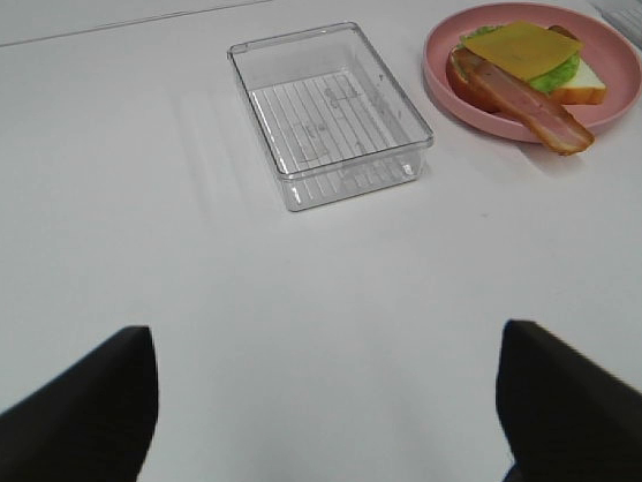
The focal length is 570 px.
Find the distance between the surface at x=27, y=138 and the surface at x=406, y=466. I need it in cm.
44.3 cm.
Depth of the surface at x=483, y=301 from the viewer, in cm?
42.0 cm.
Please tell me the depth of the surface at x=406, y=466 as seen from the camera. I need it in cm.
34.9 cm.
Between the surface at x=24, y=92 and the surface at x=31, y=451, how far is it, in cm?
60.0 cm.
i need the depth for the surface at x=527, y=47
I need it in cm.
54.3 cm.
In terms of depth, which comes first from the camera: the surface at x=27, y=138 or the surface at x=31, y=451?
The surface at x=31, y=451.
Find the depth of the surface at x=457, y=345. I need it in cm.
39.8 cm.
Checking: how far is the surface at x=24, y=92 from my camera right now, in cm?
58.2 cm.
